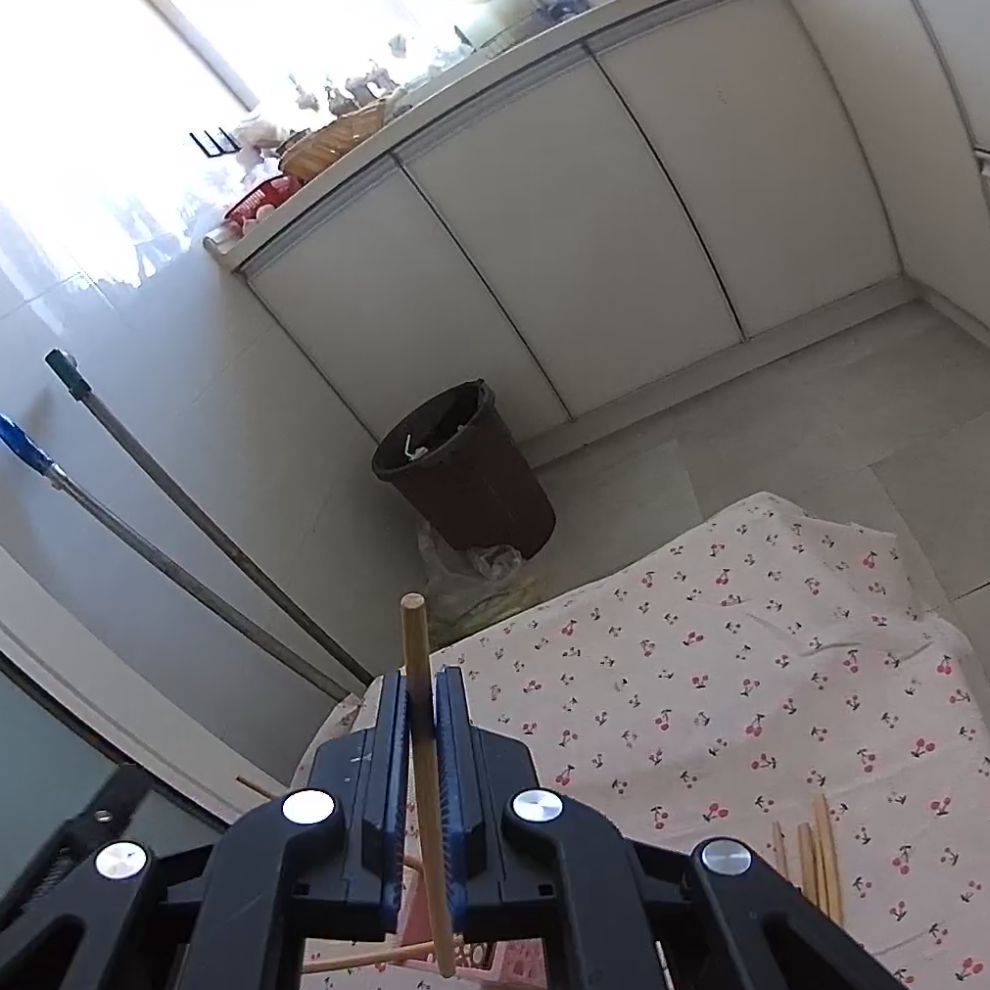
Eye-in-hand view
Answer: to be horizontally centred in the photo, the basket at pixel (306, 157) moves right.
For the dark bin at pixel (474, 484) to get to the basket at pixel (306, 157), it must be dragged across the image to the left.
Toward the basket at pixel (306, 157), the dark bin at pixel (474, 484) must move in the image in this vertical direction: up.
